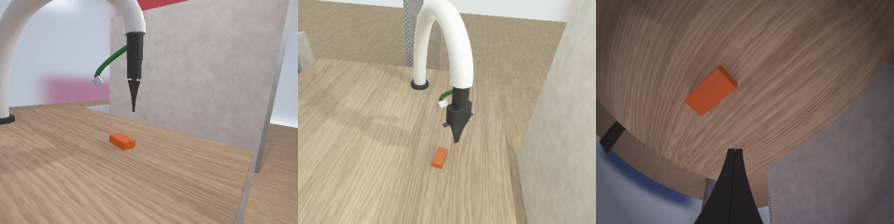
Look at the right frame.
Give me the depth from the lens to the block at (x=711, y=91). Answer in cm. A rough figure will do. 15 cm.
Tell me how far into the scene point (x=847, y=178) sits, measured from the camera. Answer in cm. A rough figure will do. 25 cm.
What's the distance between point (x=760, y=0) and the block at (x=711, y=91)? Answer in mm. 140 mm.
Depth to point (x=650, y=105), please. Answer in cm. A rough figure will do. 18 cm.
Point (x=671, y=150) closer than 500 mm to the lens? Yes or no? Yes.
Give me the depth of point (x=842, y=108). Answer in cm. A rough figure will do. 19 cm.
